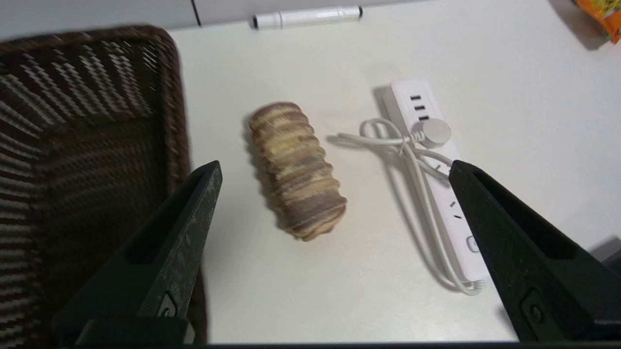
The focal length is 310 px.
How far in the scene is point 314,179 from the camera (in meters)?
0.312

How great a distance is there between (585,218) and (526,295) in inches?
15.95

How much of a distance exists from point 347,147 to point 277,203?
112 mm

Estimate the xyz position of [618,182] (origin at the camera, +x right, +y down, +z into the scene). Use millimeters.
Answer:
(392, 13, 391)

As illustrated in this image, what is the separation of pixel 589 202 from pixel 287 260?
373mm

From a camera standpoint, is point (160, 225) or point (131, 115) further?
point (131, 115)

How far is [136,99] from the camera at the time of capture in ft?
1.128

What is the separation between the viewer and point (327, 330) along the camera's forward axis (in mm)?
310

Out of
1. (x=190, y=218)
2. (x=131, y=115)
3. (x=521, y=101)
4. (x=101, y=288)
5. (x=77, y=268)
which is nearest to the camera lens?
(x=101, y=288)

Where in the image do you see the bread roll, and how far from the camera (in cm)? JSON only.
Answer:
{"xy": [296, 170], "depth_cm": 31.3}

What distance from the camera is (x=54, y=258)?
304 mm

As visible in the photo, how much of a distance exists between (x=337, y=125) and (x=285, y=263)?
17.2 cm

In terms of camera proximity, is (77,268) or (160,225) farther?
(77,268)

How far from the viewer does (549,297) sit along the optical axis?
0.232ft

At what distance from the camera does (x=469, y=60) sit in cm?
43.1

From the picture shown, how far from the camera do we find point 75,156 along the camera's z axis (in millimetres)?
335

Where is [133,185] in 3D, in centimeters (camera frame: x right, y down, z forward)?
(-18.6, 1.5, 33.2)

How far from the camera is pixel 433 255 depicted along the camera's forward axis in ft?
1.122
